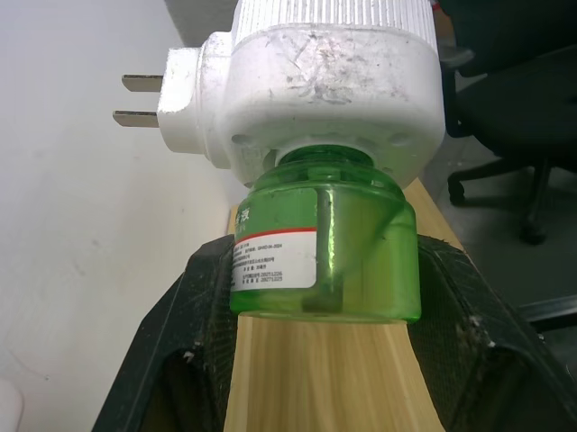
What's the depth of the point at (386,62) in this frame?
[A] 131 mm
[B] 68 mm
Answer: B
Between the point at (386,62) and the point at (320,220), how far is it?
[A] 56 mm
[B] 33 mm
[C] 94 mm
Answer: B
how far is it the point at (432,22) to the point at (494,115)
[A] 2417 mm
[B] 574 mm
[C] 927 mm
[D] 1496 mm
Answer: C
